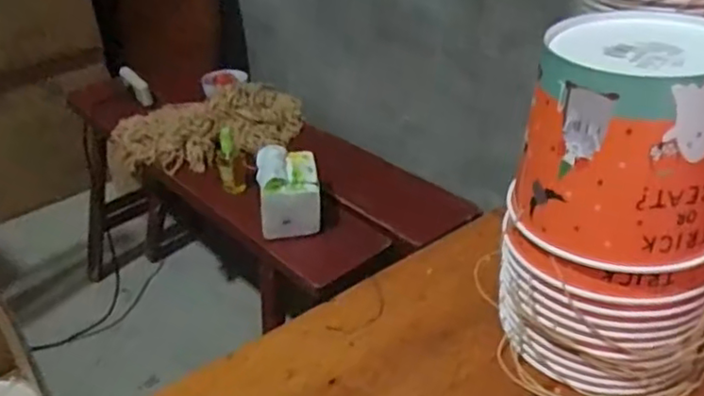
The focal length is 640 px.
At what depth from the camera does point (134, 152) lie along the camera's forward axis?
4.107ft

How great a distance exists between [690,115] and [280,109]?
100.5 centimetres

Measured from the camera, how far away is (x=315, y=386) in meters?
0.516

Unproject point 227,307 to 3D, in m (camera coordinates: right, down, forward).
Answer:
(-0.319, 0.283, 1.646)

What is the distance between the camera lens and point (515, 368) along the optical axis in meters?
0.520

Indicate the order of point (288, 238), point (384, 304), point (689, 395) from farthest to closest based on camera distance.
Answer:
point (288, 238) → point (384, 304) → point (689, 395)

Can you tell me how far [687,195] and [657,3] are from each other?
0.199 m

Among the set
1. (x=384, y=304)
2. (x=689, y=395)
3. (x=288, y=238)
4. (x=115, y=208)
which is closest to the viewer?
(x=689, y=395)

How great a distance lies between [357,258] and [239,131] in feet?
1.275

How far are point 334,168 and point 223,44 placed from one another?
0.675 meters

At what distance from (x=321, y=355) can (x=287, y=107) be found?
34.13 inches

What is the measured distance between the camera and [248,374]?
1.719 ft

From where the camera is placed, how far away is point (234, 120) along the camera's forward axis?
1.254 m

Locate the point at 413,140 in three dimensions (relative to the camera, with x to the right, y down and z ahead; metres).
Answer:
(0.135, -0.125, 1.398)

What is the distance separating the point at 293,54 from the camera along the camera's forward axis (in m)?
1.626

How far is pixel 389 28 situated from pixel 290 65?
403 mm

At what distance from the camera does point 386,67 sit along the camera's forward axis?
1403 mm

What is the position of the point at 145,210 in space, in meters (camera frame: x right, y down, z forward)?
(-0.539, 0.033, 1.676)

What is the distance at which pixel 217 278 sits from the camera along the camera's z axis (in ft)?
5.507

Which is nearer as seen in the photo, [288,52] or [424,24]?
[424,24]

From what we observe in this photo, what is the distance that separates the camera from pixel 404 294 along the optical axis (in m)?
0.602

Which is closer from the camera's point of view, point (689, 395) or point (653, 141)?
point (653, 141)

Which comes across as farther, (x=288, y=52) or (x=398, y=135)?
(x=288, y=52)
